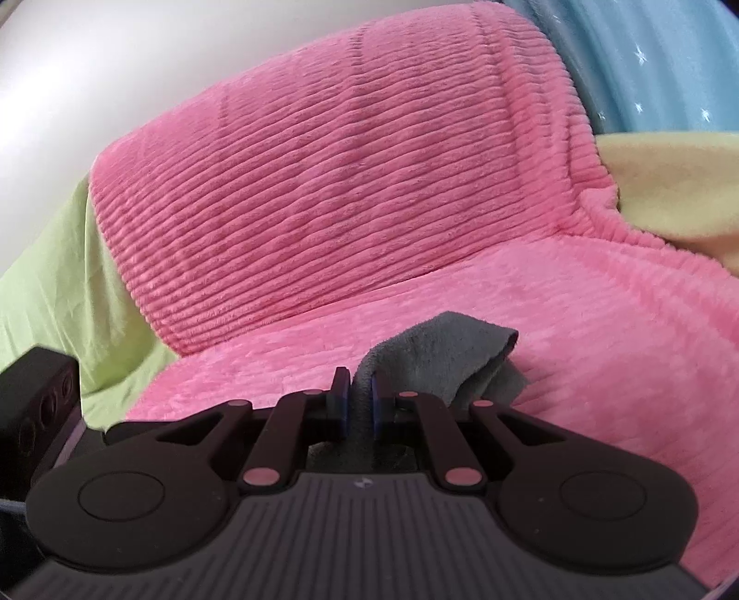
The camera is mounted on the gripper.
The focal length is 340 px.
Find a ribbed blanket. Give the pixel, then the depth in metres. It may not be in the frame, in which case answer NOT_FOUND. (323, 184), 0.460 m
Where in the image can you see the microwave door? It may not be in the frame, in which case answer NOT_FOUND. NOT_FOUND
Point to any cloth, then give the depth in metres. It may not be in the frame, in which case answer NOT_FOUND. (443, 364), 0.145 m
